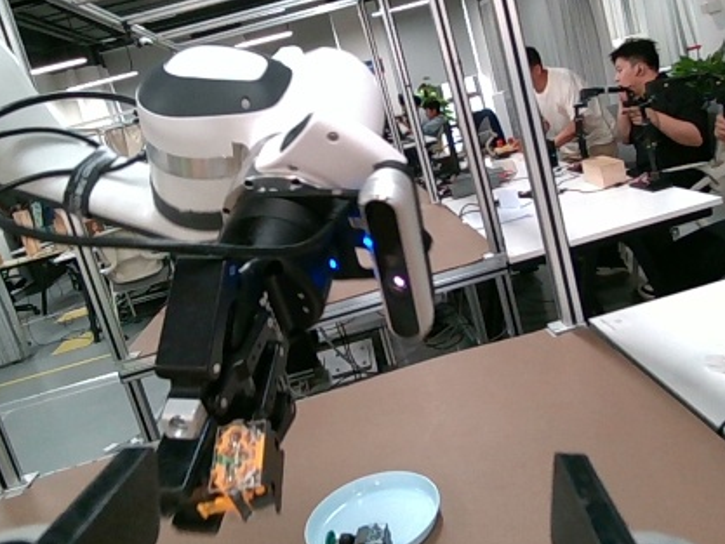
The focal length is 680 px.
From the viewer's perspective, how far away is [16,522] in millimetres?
1250

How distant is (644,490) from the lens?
0.84 metres

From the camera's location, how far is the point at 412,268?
38.8cm

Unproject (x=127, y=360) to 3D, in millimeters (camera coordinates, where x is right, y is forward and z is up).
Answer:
(-710, 2117, -266)

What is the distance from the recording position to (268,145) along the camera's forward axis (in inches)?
17.32

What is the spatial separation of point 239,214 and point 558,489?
32.9 cm

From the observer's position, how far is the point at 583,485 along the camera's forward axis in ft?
0.43

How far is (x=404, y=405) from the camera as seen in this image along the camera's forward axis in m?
1.26

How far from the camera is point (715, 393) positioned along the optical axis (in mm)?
996

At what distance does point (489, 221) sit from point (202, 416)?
168.8cm

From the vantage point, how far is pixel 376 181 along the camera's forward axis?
1.283 feet

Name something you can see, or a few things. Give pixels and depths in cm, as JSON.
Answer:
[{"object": "switch", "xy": [242, 466], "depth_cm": 43.6}]

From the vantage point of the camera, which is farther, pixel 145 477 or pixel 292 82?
pixel 292 82

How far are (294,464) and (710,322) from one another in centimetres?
79.9

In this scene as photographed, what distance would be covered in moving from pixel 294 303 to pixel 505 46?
95.9 cm

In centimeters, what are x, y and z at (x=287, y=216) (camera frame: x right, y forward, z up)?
(-4.7, 42.8, 3.6)

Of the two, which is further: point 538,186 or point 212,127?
point 538,186
